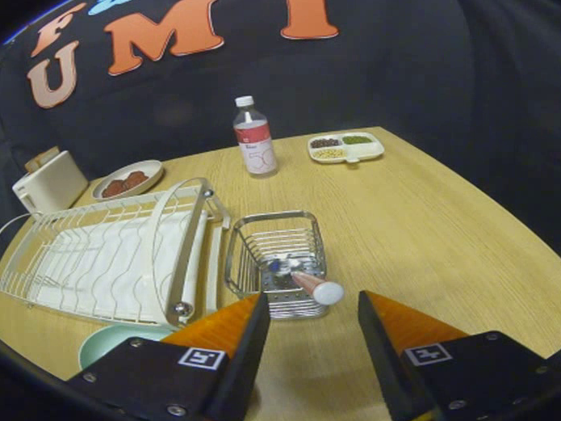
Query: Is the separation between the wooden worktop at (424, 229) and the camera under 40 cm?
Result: yes
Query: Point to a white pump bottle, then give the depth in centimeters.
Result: not found
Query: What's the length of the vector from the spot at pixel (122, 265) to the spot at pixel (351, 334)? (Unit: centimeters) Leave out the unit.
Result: 32
